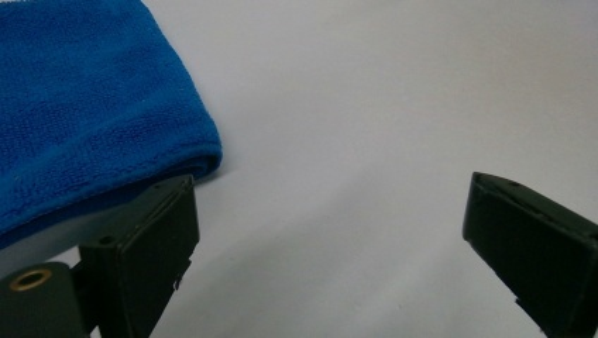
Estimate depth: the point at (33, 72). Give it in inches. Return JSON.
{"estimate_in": 6}
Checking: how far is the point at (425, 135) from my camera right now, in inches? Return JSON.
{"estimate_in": 7}
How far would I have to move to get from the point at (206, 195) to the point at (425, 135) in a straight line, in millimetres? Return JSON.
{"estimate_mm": 126}
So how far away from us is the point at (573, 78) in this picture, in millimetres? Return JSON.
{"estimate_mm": 223}
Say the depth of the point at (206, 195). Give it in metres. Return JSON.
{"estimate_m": 0.14}
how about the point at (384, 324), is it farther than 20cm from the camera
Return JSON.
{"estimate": false}
